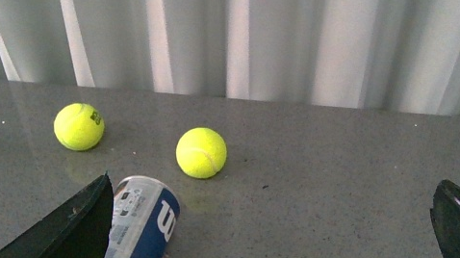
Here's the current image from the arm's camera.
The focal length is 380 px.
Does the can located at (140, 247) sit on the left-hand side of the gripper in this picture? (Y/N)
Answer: Y
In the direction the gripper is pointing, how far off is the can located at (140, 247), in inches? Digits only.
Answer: 6.3
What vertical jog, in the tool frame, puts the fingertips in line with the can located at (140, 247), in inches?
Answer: down: 8.7
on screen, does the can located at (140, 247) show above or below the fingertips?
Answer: below
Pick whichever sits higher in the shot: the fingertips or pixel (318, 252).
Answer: the fingertips
